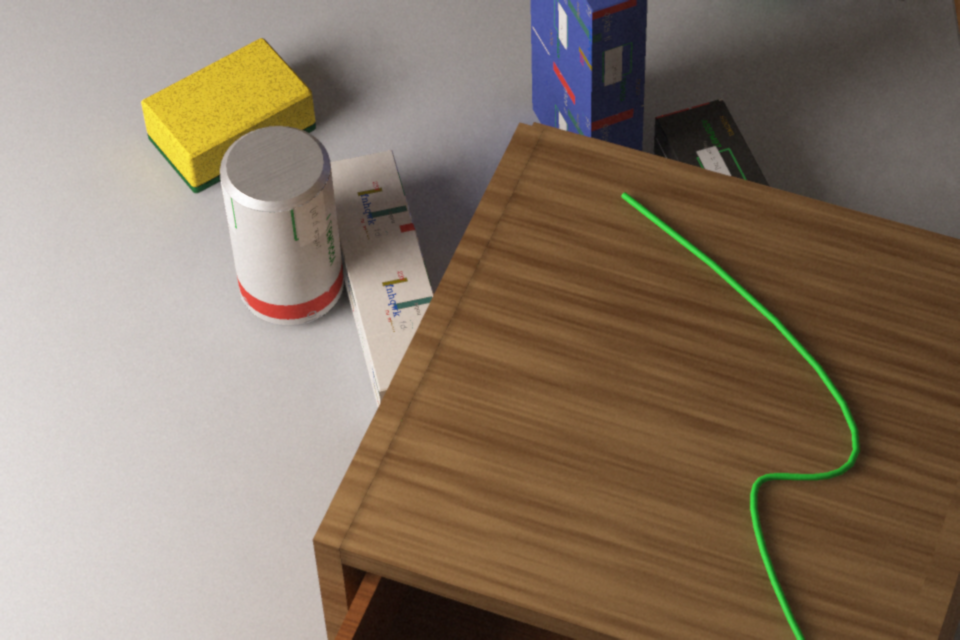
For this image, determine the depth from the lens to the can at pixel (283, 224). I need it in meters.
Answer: 1.54 m
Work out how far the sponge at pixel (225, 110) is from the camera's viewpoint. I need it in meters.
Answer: 1.68 m
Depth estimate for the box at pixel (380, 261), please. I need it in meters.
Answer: 1.60 m
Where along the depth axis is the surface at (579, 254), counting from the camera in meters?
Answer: 1.40 m
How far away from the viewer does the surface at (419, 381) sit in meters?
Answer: 1.35 m
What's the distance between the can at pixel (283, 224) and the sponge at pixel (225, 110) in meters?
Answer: 0.17 m
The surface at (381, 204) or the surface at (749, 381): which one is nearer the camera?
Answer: The surface at (749, 381)
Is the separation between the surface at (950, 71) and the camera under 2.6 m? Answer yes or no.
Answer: Yes
